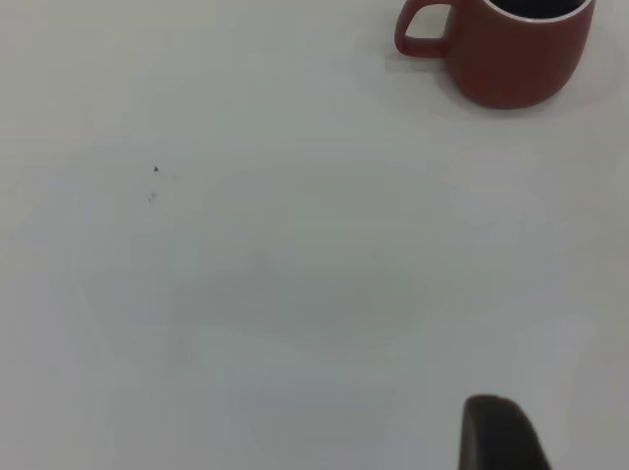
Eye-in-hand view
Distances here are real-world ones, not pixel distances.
1. distance pixel (470, 241) and pixel (319, 45)
Roughly is fine.
Roughly 19 cm.
2. From the camera's point of view, is pixel (99, 46) more than 40 cm away? Answer yes or no.
Yes.
3. What's the camera depth reading for pixel (423, 439)? Roughly is fine.
Roughly 46 cm.
4. What distance is there between pixel (176, 292) and pixel (470, 194)? Roughly is fine.
Roughly 20 cm.
5. What's the camera depth reading for pixel (157, 315)? Roughly is fine.
Roughly 50 cm.
